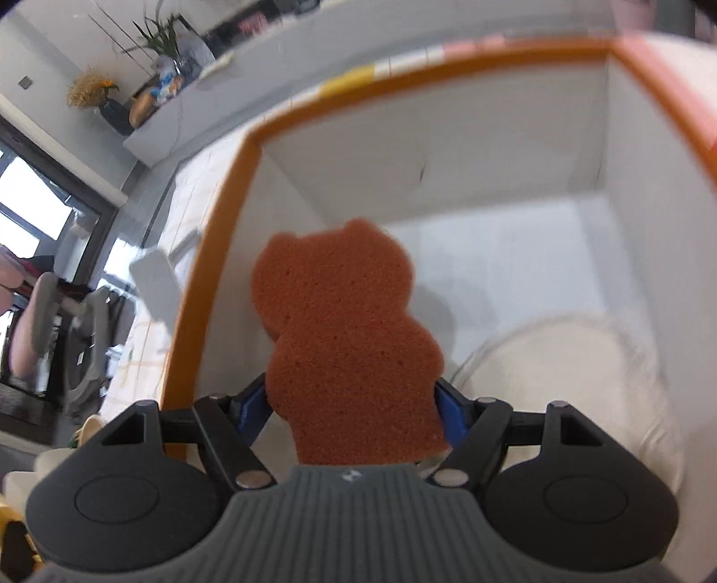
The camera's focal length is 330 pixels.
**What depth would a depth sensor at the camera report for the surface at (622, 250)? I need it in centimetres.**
Roughly 15.4 centimeters from the viewpoint.

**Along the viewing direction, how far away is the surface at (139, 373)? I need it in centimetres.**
The surface at (139, 373) sits about 30.6 centimeters away.

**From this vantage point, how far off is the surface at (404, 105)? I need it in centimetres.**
The camera is 15.5 centimeters from the surface at (404, 105).

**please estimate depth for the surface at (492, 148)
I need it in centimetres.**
Maybe 17.0 centimeters.

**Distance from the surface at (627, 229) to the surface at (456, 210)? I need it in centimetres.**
Estimated: 11.9 centimeters.

